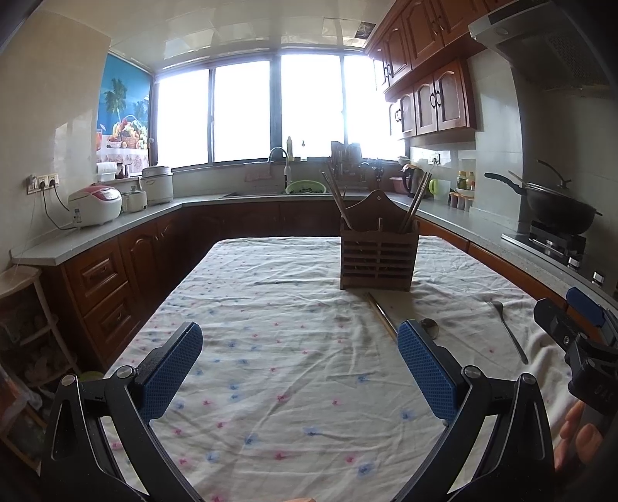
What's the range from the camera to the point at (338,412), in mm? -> Around 199 mm.
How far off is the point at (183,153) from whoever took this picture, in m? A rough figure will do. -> Around 2.13 m.
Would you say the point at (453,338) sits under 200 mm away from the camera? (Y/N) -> N.
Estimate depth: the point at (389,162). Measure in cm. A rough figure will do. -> Around 204 cm.
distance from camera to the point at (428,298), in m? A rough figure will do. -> Around 0.40 m.
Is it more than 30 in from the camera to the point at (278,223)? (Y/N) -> Y.
